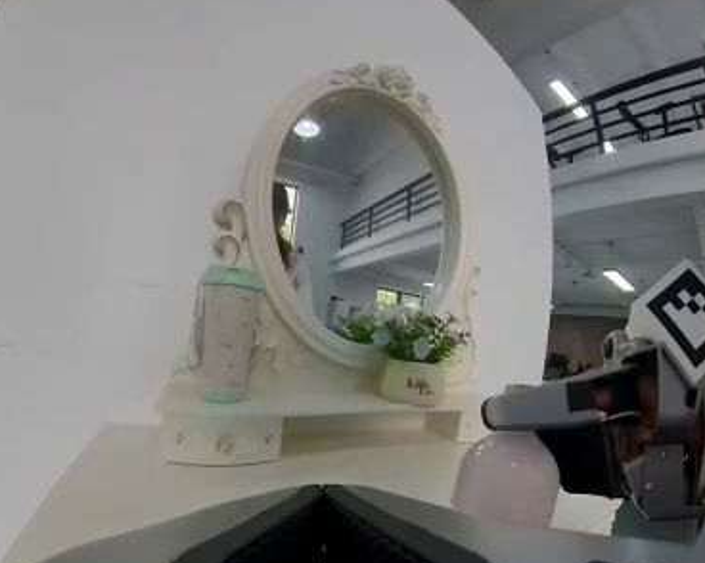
Range to the spot at pixel 378,437 (centimeters)? Roughly 52.5 cm.
Let me check the distance from the spot at pixel 506,200 to the spot at pixel 230,144. Measure in centimeters. Roughly 78.4 cm.
What depth would a depth sensor at the camera report for the spot at pixel 351,330 (centimeters)? Roughly 57.2 cm.
